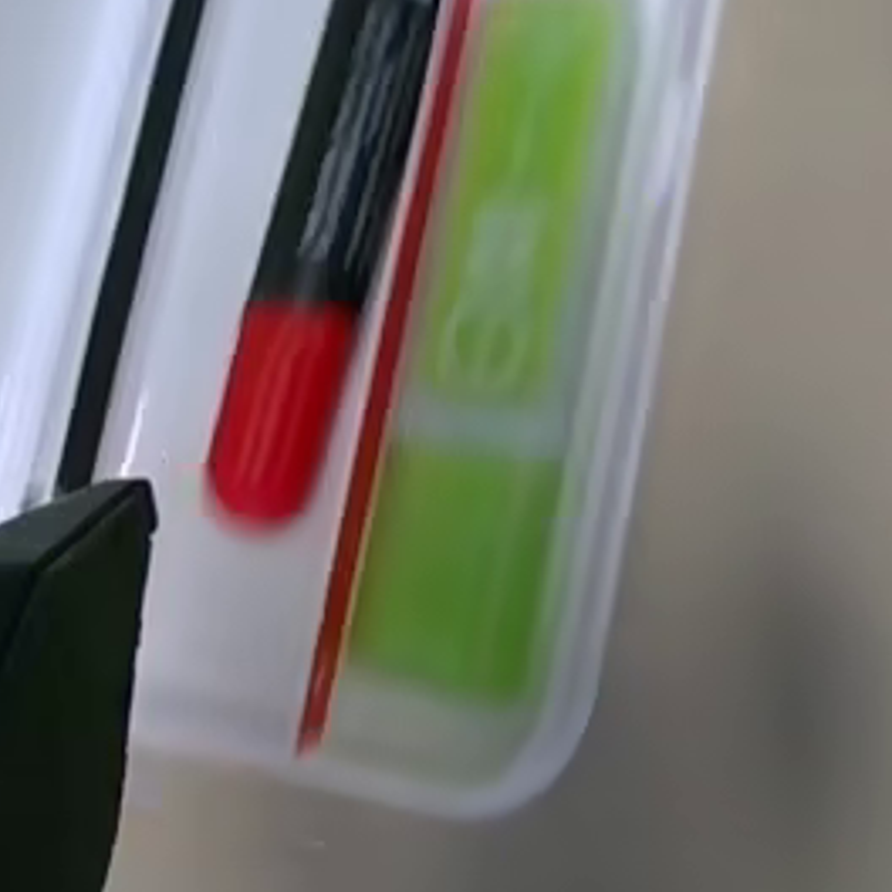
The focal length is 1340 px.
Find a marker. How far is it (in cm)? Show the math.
Position in the image: (339, 194)
Edges: (298, 131), (406, 161)
Apparent size = √((406 − 298)² + (161 − 131)²) = 112 px
True size ≈ 1.7 cm
Distance from the camera = focal length × true size ÷ apparent size = 1340 × 1.7 ÷ 112 = 20.3 cm
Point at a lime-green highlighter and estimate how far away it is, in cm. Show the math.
Position in the image: (451, 616)
Edges: (414, 320), (583, 352)
Apparent size = √((583 − 414)² + (352 − 320)²) = 172 px
True size ≈ 2.6 cm
Distance from the camera = focal length × true size ÷ apparent size = 1340 × 2.6 ÷ 172 = 20.3 cm
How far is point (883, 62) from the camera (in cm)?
20.2
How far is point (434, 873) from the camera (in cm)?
19.3
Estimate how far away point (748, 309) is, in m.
0.199
